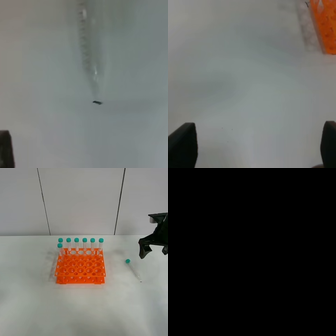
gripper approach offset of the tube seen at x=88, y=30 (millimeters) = 143
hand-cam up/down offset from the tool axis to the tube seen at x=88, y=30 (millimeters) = 13 up
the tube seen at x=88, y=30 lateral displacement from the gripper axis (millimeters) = 22 left
